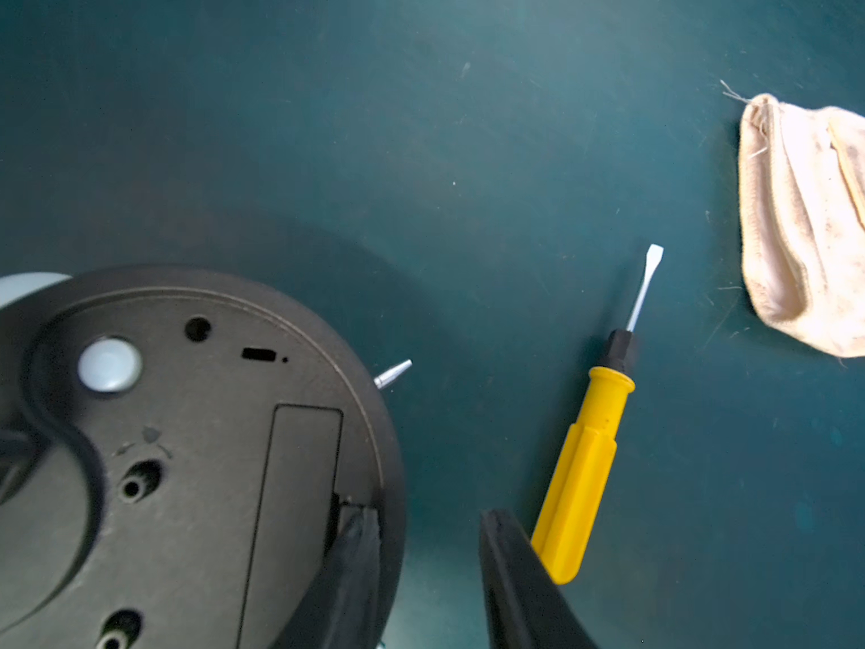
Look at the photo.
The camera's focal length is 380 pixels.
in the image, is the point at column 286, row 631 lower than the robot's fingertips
Yes.
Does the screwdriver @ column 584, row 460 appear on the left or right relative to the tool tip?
Right.
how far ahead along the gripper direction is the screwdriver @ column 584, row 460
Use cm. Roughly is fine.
Around 6 cm.
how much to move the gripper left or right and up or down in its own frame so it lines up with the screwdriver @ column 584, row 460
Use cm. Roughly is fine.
Right by 7 cm; down by 3 cm.
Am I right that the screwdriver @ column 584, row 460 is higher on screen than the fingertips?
Yes.
